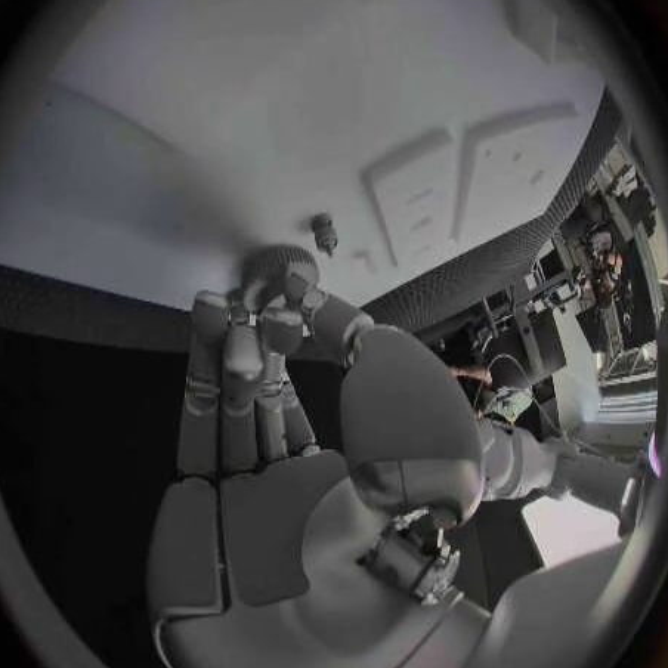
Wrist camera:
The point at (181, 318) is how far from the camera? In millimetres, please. 154 millimetres
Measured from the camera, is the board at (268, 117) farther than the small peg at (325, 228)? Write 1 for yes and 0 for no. 0
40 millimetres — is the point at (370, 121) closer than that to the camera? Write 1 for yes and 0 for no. 0
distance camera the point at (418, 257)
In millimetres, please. 198 millimetres
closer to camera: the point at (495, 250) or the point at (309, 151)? the point at (309, 151)
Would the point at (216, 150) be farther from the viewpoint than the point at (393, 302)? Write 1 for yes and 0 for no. 0
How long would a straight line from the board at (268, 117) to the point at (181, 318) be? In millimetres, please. 164 millimetres
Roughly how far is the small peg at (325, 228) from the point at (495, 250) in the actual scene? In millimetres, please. 290 millimetres
